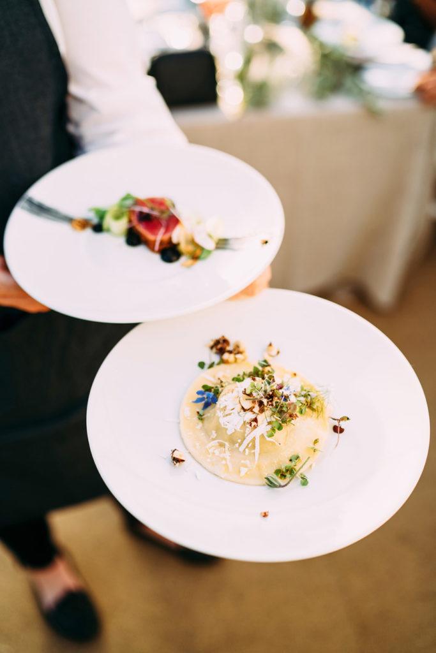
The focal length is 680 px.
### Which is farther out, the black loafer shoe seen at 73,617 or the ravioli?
black loafer shoe

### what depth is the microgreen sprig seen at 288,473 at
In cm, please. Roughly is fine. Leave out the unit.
55

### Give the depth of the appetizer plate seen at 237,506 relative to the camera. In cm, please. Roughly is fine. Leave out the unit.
53

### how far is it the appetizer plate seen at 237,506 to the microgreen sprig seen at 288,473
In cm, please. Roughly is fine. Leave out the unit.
5

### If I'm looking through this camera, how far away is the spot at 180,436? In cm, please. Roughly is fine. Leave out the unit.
58

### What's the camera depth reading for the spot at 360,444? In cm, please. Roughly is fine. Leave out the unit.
55

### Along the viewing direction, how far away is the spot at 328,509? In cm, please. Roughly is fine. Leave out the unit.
52

